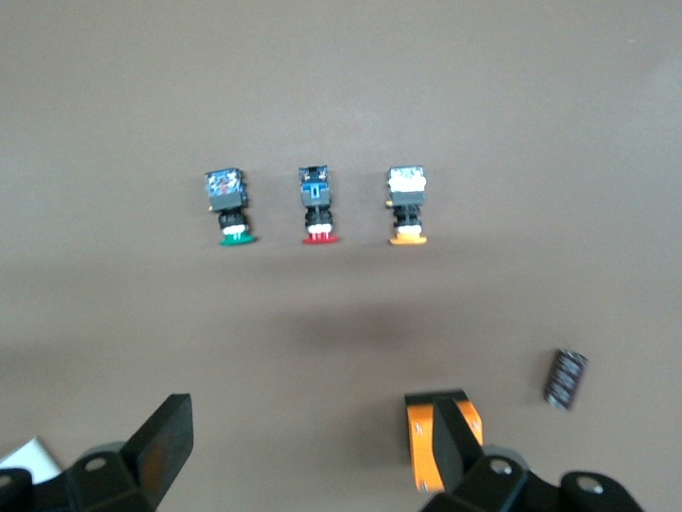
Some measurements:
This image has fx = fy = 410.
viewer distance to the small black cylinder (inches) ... 18.0
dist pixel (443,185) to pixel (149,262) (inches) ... 13.4
